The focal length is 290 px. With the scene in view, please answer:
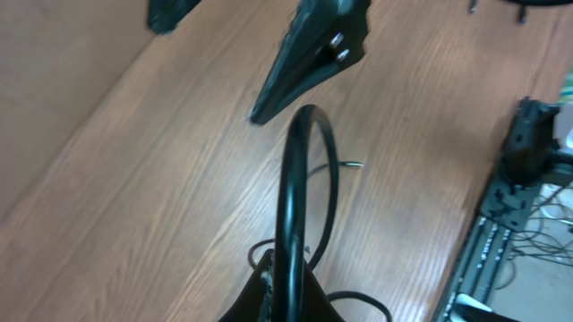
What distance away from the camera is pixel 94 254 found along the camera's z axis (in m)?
0.520

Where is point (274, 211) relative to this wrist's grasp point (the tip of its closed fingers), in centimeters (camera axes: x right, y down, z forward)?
(-2.2, 5.6, 42.5)

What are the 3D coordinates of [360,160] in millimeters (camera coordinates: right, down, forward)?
(135, -2, 538)

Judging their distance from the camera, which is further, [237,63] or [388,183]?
[237,63]

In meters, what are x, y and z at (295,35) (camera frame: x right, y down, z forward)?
(0.004, -0.059, 0.137)

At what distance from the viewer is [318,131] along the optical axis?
22.15 inches

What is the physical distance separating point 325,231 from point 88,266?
1.402 ft

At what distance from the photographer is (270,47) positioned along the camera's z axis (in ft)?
2.063

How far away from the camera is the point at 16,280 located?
0.516 m

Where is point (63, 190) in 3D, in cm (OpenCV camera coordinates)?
(-43.8, 5.8, 56.3)

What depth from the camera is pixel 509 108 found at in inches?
21.64

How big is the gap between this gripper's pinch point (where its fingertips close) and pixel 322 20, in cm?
10.5

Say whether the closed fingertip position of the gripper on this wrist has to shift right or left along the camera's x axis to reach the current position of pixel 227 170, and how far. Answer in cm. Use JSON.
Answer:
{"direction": "left", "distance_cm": 11.2}

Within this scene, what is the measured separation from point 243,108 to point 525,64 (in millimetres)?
571

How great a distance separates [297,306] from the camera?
6.1 centimetres

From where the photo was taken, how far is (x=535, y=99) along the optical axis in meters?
0.552

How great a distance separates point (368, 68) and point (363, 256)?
0.369m

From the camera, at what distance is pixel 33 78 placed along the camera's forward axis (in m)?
0.491

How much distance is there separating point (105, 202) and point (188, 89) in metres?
0.275

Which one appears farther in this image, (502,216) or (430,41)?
(430,41)

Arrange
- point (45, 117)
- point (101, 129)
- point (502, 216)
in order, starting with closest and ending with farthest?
point (502, 216), point (45, 117), point (101, 129)

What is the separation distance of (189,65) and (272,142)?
26.1cm

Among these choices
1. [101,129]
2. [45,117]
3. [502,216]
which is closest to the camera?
[502,216]

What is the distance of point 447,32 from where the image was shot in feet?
2.001

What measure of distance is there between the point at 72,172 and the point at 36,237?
0.434 feet

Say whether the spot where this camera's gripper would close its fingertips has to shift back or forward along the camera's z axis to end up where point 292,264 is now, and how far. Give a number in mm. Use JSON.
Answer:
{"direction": "back", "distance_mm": 24}
